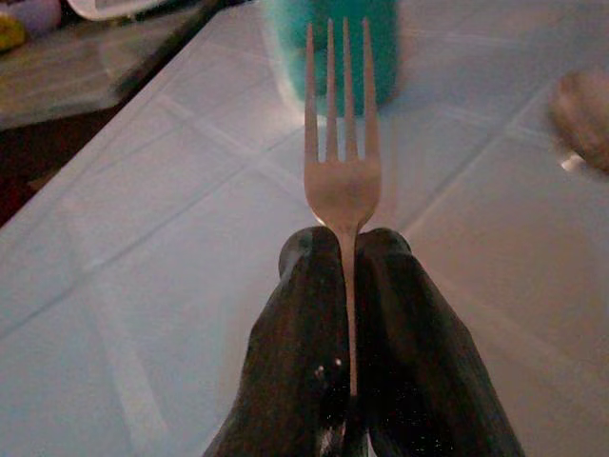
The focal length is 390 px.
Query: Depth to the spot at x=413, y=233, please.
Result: 156 mm
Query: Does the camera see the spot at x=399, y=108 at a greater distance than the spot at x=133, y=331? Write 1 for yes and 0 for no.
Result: 1
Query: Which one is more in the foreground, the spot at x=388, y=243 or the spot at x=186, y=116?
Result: the spot at x=388, y=243
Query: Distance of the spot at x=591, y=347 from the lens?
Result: 107 mm
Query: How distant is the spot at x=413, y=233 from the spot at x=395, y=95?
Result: 134 mm
